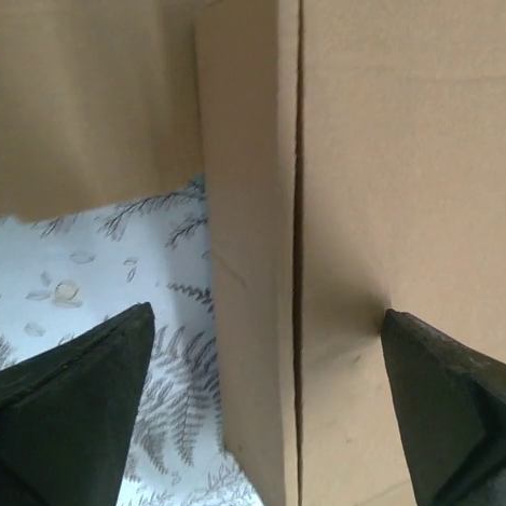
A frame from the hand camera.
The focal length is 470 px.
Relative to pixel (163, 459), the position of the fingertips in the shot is higher.
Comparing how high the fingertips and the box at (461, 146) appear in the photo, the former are lower.
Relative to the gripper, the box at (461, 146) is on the right.
